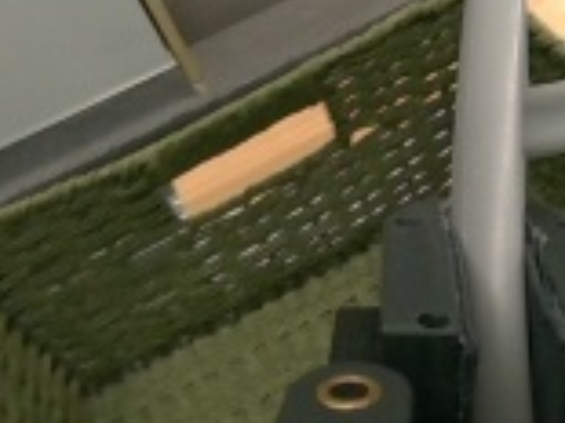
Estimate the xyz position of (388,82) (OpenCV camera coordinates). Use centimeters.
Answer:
(4.8, -5.8, 35.2)

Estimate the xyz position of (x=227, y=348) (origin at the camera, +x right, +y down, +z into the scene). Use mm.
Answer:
(-25, 66, 387)

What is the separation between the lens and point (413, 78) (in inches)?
14.03

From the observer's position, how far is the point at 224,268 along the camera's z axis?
0.382 metres

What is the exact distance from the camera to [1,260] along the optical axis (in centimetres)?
34.1

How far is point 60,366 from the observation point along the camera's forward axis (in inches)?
14.98

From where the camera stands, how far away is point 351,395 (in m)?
0.075

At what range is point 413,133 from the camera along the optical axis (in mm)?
375

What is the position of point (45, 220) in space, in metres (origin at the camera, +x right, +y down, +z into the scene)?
(-0.094, 0.004, 0.338)

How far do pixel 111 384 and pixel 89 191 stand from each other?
10.9cm

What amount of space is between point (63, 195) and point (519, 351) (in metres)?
0.271

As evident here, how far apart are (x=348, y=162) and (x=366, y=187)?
0.019 m

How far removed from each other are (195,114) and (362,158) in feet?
3.844

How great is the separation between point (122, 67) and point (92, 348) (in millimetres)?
1160

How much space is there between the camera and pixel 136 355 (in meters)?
0.391

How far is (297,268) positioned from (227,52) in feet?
4.165

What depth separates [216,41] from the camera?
1648 mm

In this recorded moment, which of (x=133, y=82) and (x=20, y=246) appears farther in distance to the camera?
(x=133, y=82)

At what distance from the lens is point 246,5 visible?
1703 mm
